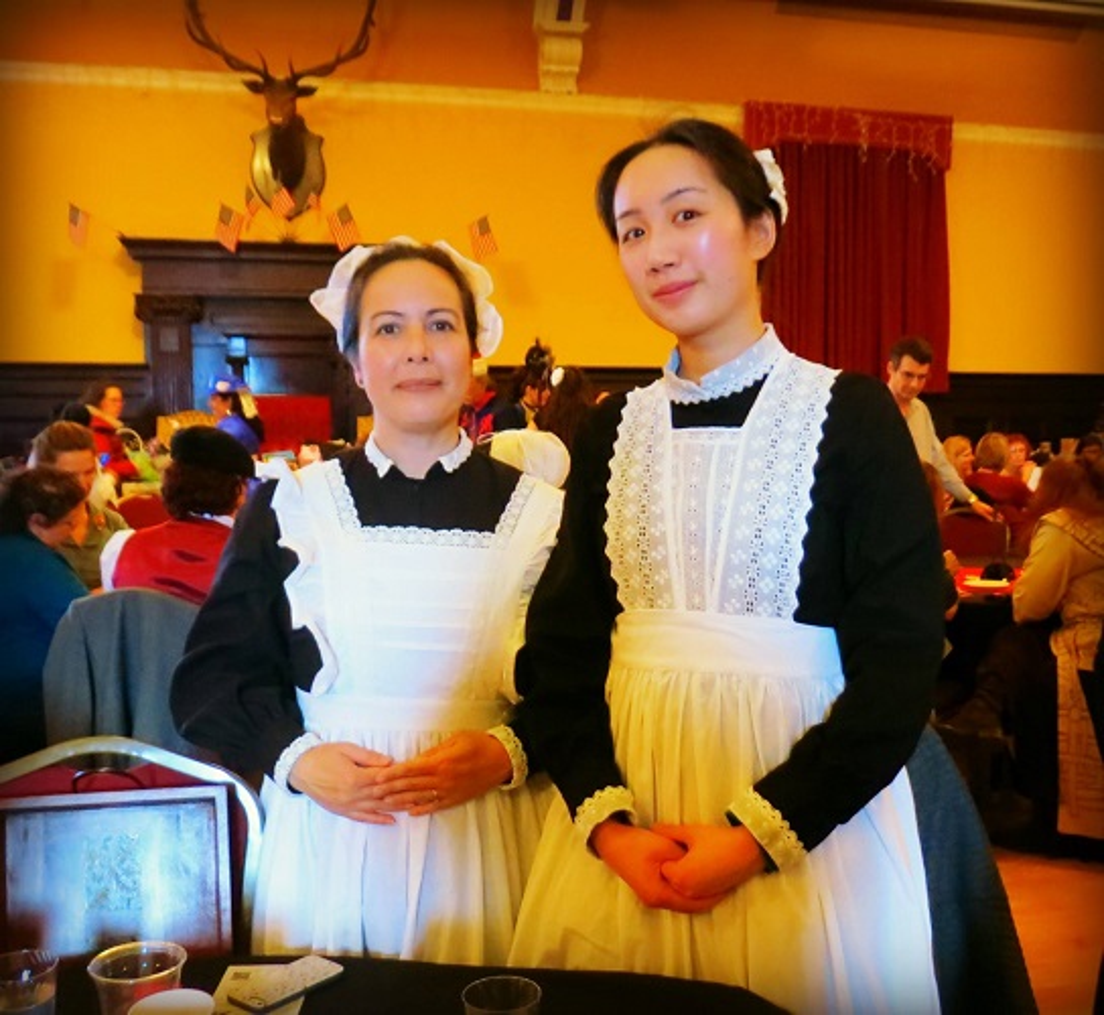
Estimate the camera's range to the white lace maid cap at column 467, row 266. Answer in metres. No need to be exact.
2.0 metres.
How far would I have to move to get from the person wearing hat at column 384, row 646 to the white lace maid cap at column 467, row 266 in a straight line? Answer in metres. No need to be exact.
0.5 metres.
farther from camera: the person wearing hat at column 384, row 646 than the white cuff at column 768, row 829?
Yep.
whats closer to the camera pixel column 843, row 741 or pixel column 307, row 607
Pixel column 843, row 741.
What's the spatial distance between pixel column 400, row 281 and the white cuff at column 768, row 829? Answer in metres. No need to be exact.
0.8 metres.
Find the depth of pixel column 400, row 281. Answer in metres. No need to be exact.
1.9 metres.
